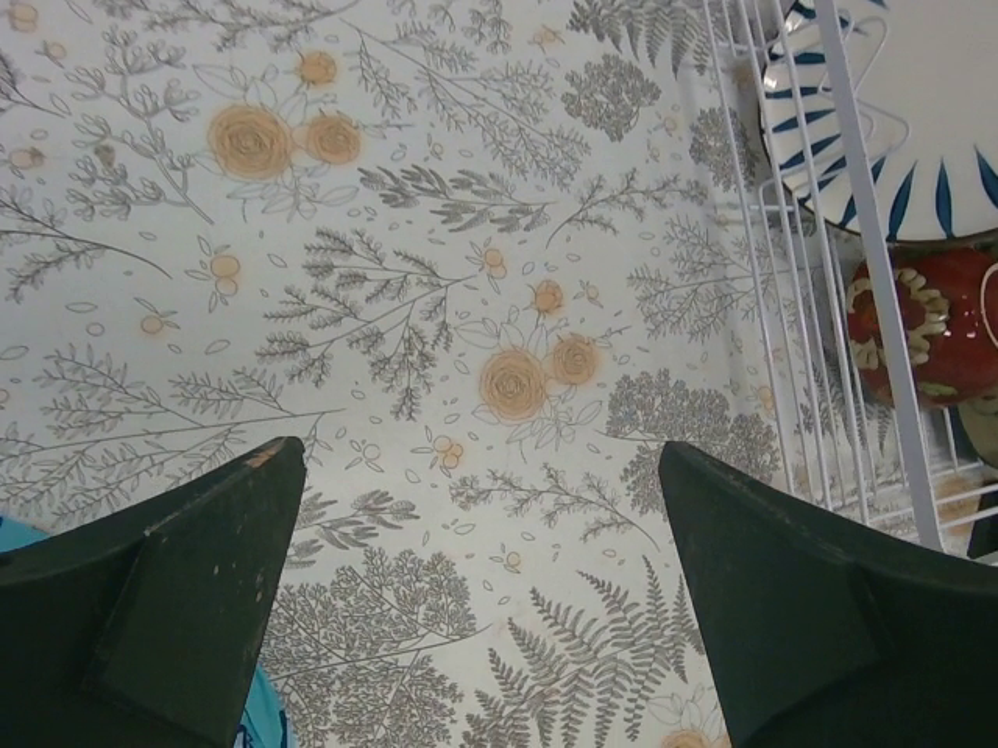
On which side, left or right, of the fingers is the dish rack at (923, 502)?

right

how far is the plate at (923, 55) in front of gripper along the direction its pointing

roughly 0.297 m

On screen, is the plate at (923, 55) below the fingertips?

no

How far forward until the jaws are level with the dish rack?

roughly 0.056 m

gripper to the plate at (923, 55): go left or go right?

right

